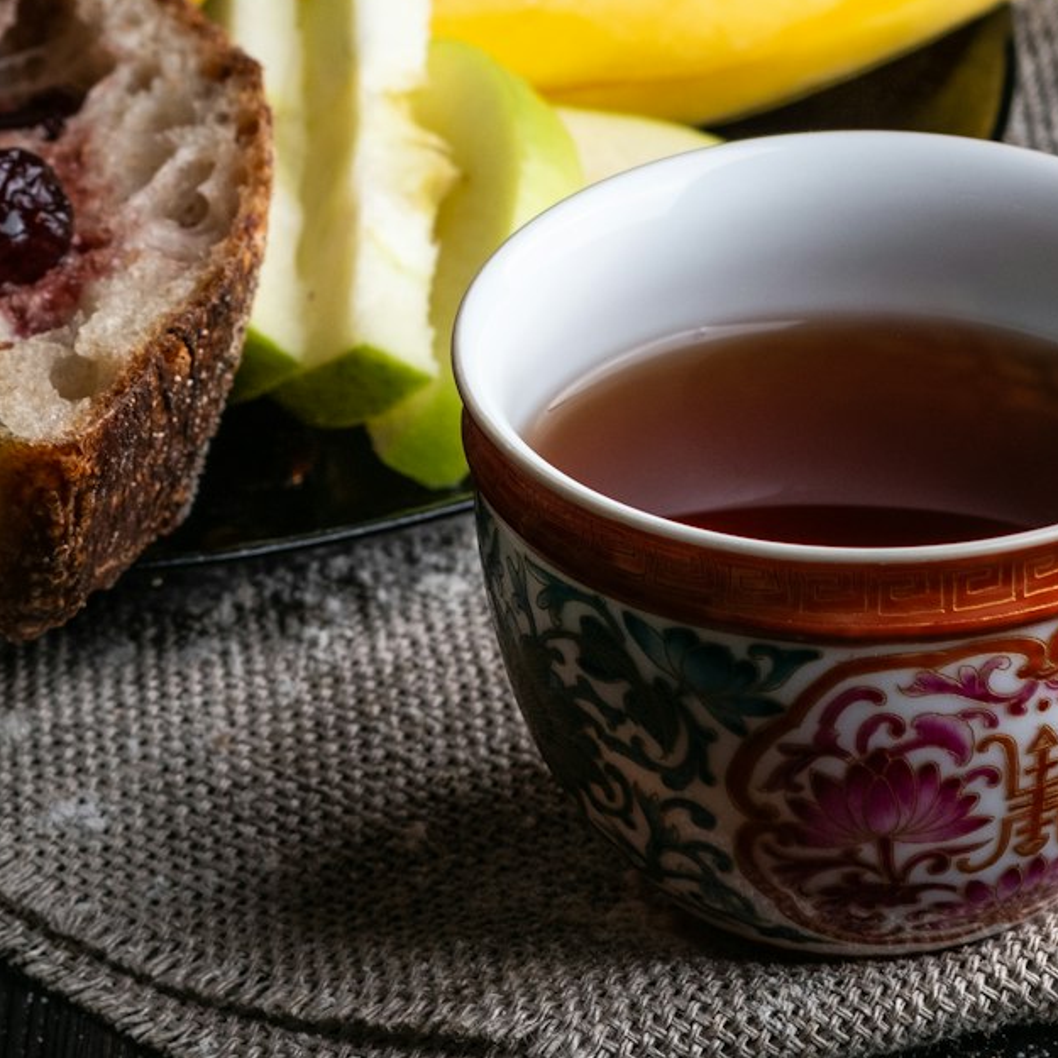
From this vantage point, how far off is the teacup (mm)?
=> 358
